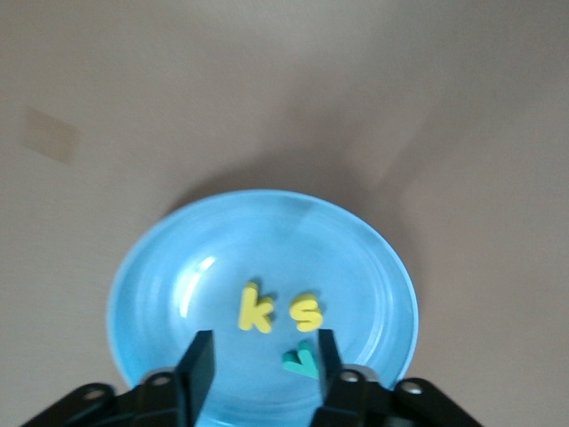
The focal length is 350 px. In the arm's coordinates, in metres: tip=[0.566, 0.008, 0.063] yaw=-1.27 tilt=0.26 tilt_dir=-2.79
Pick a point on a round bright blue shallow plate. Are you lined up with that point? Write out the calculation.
Round bright blue shallow plate: at (267, 294)
Where the gripper would land: (270, 276)
Gap right in the image ≈ -0.002 m
Gap up in the image ≈ -0.014 m
Image right, in the arm's axes = (cos(yaw), sin(yaw)) = (cos(-1.27), sin(-1.27)) = (0.296, -0.955)
Image up, in the arm's axes = (-sin(yaw), cos(yaw)) = (0.955, 0.296)
Move = gap right × image right + gap up × image up = -0.002 × (0.296, -0.955) + (-0.014) × (0.955, 0.296) = (-0.014, -0.002) m
Goal = tip + move = (0.566, 0.008) + (-0.014, -0.002) = (0.552, 0.006) m
Length of the move = √((-0.014)² + (-0.002)²) = 0.014 m
Lined up (within 0.02 m)? 0.014 < 0.02, so yes
